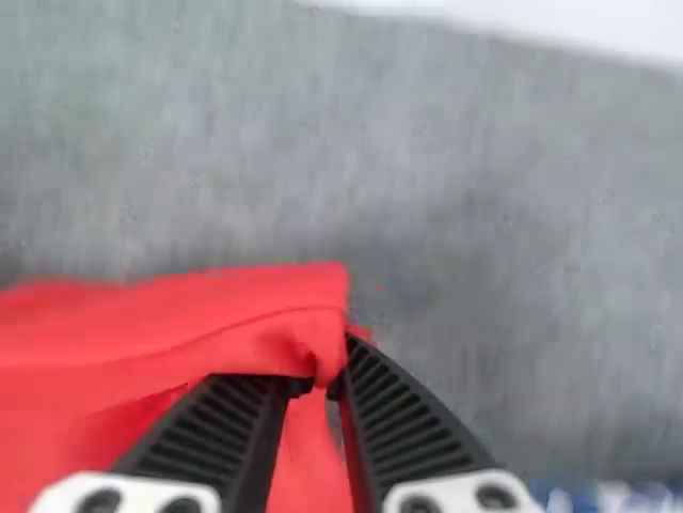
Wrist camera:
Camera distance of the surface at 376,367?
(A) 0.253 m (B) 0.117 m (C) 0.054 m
B
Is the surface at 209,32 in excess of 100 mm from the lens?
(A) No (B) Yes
B
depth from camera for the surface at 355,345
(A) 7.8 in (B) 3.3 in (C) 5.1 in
C
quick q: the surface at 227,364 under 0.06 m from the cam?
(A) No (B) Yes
A
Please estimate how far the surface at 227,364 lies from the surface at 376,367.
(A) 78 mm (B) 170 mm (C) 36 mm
C
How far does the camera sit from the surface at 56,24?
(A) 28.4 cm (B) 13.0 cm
A
